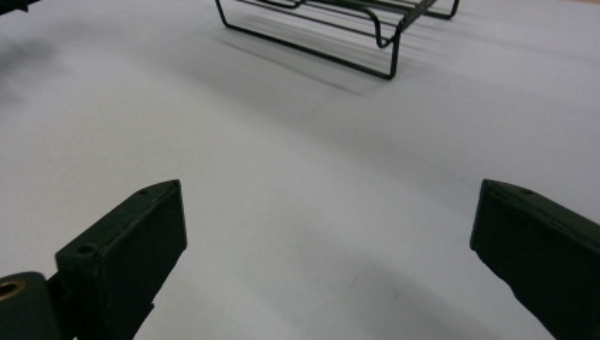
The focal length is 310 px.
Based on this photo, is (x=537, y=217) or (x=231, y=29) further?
(x=231, y=29)

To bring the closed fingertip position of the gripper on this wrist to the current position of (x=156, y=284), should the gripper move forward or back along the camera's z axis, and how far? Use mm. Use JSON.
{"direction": "back", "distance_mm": 36}

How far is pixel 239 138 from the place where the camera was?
0.211 meters

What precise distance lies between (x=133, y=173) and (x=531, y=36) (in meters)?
0.319

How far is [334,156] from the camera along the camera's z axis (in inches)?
7.47

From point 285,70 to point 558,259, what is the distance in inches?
8.99

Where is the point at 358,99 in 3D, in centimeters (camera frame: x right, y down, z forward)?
(4.3, -5.0, 22.1)

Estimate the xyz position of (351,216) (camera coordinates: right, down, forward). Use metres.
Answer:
(0.027, 0.024, 0.161)

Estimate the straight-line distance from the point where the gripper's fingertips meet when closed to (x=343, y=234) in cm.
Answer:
5.2

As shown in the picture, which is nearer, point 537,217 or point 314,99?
point 537,217

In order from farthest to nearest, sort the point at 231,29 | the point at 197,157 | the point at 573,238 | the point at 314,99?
the point at 231,29
the point at 314,99
the point at 197,157
the point at 573,238

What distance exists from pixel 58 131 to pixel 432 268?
0.285 meters

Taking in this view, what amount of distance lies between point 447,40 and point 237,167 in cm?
20.5

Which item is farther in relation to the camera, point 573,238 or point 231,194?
point 231,194

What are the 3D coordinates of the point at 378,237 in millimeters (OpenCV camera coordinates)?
(39, 33, 152)

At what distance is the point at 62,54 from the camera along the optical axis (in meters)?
0.335

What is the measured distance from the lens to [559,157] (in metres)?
0.168

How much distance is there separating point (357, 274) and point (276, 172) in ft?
0.252

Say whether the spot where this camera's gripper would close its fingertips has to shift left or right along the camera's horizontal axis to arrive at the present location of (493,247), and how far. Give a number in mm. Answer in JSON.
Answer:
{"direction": "right", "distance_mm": 44}

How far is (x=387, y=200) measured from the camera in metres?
0.165

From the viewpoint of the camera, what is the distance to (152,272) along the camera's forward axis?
74 millimetres

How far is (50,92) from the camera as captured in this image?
28.5 cm

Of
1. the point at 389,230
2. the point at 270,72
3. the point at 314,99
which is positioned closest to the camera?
the point at 389,230

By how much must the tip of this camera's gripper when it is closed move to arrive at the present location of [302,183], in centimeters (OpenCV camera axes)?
(-0.7, 0.1, 6.7)

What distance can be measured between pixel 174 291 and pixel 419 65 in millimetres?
226

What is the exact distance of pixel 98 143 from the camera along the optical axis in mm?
228

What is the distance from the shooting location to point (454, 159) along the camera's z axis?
17.6cm
